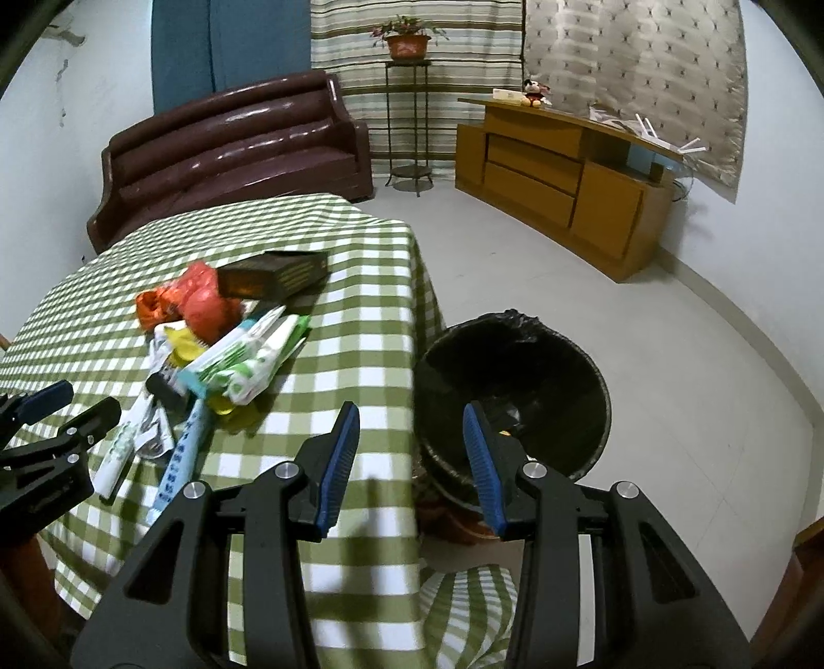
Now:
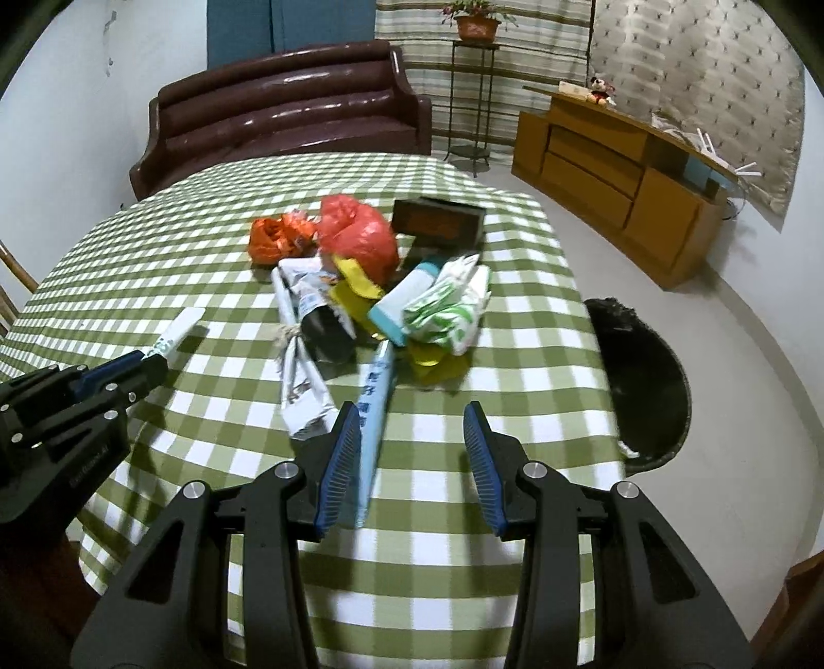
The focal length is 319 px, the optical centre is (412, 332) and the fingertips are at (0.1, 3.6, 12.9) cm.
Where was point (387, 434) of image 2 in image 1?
[202, 469]
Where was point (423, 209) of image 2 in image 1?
[235, 273]
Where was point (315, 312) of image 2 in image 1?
[152, 377]
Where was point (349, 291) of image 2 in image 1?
[178, 356]
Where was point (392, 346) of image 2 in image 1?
[202, 399]
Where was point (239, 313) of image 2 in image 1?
[132, 373]
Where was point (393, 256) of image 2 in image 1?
[226, 316]
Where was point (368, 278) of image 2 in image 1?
[199, 341]
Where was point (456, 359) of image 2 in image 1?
[246, 407]
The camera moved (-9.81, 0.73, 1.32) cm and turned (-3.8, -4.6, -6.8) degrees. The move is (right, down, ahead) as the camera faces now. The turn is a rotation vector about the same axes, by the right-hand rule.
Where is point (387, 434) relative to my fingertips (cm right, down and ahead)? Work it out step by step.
Match in image 1: (202, 469)
Lens distortion: too large to triangulate
Depth by eye ≈ 13.1 cm
Right of the camera = (x − centre x) × depth ÷ focal length = (387 − 412) × 13.1 ÷ 319 = -1.0 cm
Down from the camera = (y − centre y) × depth ÷ focal length = (434 − 332) × 13.1 ÷ 319 = 4.2 cm
From the fingertips = (right, down, depth) − fingertips = (-1.0, 4.2, 13.1) − (0.1, 3.6, 12.9) = (-1.1, 0.6, 0.2) cm
Between the fingers? yes
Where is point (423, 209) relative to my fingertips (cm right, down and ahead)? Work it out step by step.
Match in image 1: (235, 273)
Lens distortion: too large to triangulate
Depth by eye ≈ 17.0 cm
Right of the camera ≈ 0.6 cm
Down from the camera ≈ -6.9 cm
From the fingertips = (right, down, depth) − fingertips = (0.6, -6.9, 17.0) − (0.1, 3.6, 12.9) = (0.5, -10.5, 4.1) cm
Between the fingers? no
